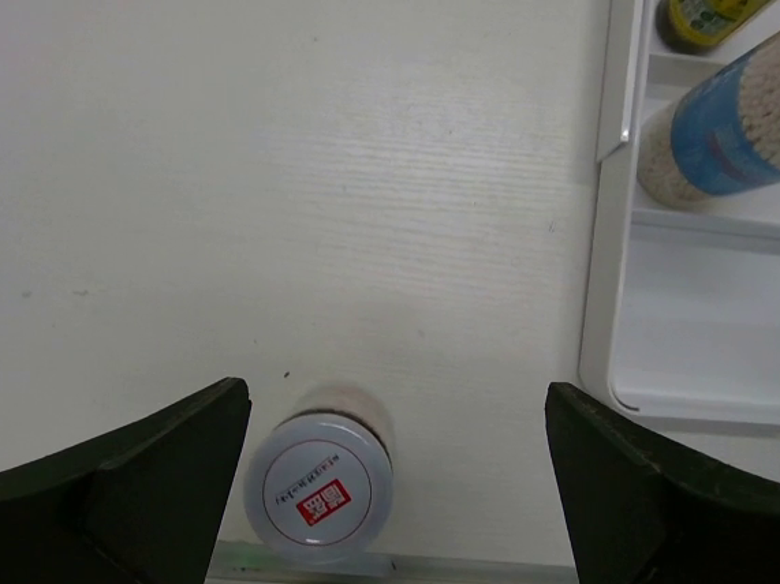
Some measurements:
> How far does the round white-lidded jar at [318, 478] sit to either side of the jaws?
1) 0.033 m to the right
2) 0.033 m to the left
2
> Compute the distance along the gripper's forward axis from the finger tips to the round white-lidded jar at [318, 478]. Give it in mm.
10 mm
